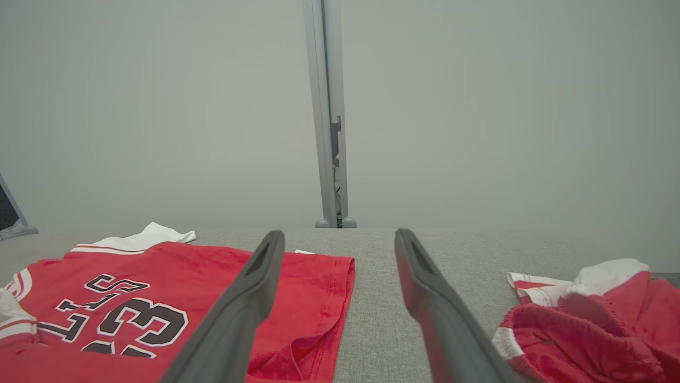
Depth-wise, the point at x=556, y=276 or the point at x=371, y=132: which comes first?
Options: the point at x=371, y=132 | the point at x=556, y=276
the point at x=556, y=276
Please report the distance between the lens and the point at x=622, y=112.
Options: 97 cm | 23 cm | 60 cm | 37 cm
60 cm
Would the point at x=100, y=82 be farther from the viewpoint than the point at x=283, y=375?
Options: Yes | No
Yes
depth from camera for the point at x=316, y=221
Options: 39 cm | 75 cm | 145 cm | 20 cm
75 cm
